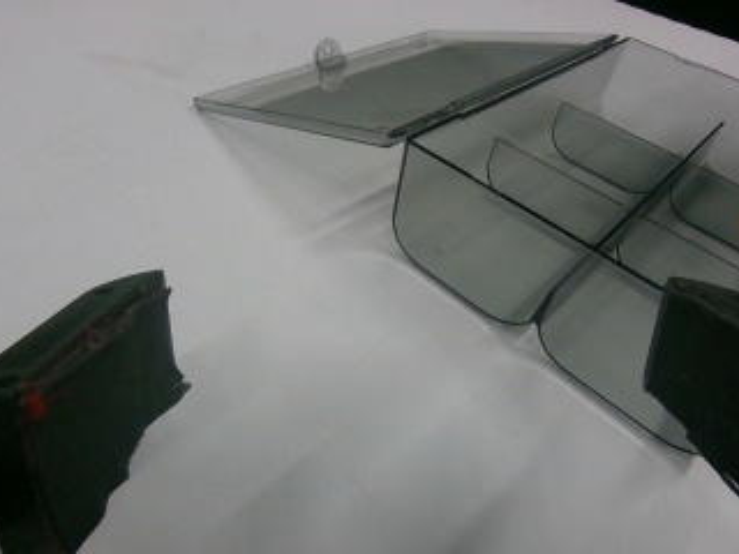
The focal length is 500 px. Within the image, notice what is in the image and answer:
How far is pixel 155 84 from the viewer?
9.95 inches

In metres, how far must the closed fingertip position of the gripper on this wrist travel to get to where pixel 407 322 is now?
0.052

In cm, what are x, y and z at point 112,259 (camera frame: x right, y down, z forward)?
(-8.7, -0.6, 16.7)

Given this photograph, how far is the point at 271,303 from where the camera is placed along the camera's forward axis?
0.534 feet

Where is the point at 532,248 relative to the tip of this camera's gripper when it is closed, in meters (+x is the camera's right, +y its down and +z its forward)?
(0.038, -0.016, 0.029)

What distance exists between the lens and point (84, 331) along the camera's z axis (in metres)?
0.069

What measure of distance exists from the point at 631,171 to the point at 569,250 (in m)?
0.144

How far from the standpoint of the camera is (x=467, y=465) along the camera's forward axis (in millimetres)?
133

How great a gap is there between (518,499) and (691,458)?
5.6 cm

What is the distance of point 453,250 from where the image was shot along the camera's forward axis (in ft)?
0.542

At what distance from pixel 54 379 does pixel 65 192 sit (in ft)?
0.506

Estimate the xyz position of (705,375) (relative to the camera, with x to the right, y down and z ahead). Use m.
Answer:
(0.046, 0.013, 0.069)

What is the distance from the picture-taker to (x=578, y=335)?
14.6cm

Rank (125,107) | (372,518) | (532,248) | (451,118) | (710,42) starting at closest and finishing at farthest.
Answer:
1. (372,518)
2. (532,248)
3. (451,118)
4. (125,107)
5. (710,42)

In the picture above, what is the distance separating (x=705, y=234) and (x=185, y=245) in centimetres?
21.5

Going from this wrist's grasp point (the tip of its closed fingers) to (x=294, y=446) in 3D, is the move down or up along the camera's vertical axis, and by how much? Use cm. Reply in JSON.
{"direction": "down", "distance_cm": 3.7}

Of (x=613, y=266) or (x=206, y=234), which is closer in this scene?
(x=613, y=266)

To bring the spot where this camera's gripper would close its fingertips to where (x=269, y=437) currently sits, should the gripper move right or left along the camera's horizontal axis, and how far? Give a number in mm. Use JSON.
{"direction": "left", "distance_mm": 34}

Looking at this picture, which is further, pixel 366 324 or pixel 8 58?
pixel 8 58

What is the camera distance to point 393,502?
0.405 feet

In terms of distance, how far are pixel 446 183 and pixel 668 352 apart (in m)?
0.090

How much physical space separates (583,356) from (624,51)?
0.190 meters

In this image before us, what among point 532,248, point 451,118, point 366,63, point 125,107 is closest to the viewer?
point 532,248

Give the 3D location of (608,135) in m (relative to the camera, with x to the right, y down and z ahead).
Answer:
(0.129, -0.077, 0.271)

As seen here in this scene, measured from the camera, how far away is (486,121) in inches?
7.56

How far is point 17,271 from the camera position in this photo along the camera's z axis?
158 millimetres

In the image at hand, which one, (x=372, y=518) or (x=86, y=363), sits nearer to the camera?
(x=86, y=363)
